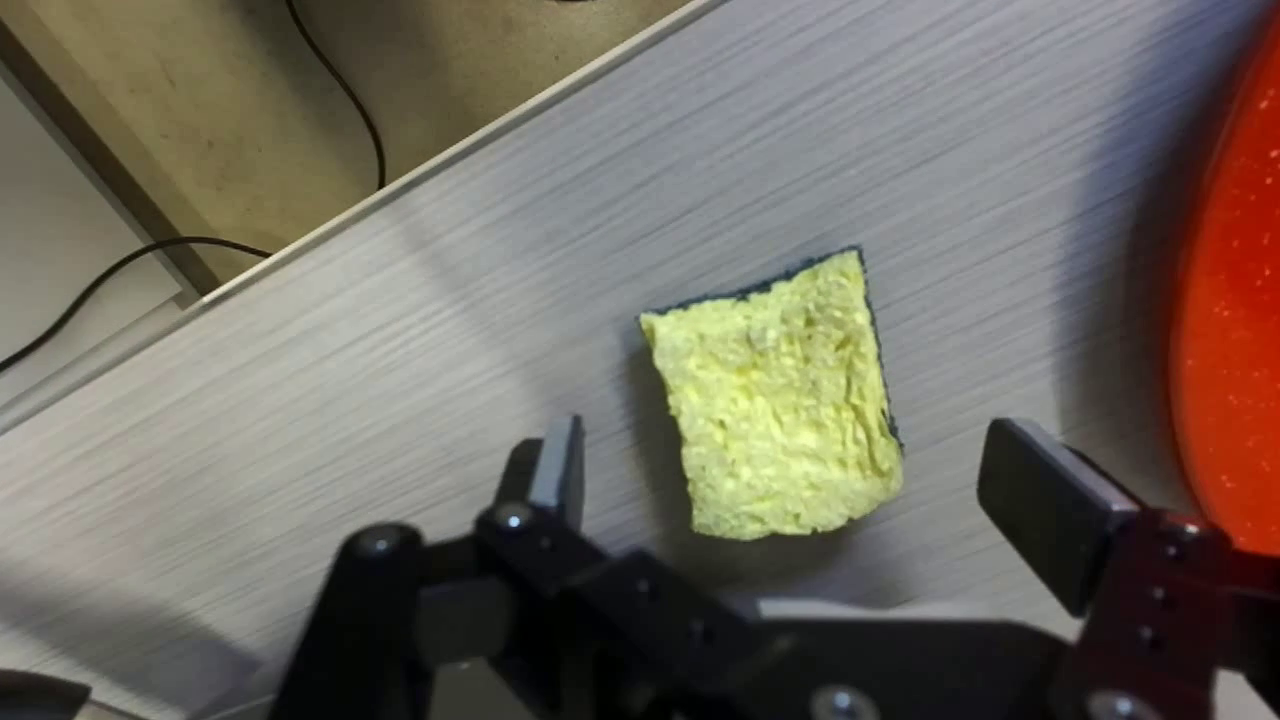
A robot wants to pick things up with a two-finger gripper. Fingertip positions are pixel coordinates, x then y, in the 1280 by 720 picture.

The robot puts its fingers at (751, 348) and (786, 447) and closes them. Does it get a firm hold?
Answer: No

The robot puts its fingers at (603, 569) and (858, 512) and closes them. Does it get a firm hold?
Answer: No

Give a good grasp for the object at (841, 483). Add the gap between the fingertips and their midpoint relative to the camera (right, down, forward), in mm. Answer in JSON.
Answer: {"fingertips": [[631, 430], [916, 349]], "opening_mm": 73, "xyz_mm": [33, 8, 184]}

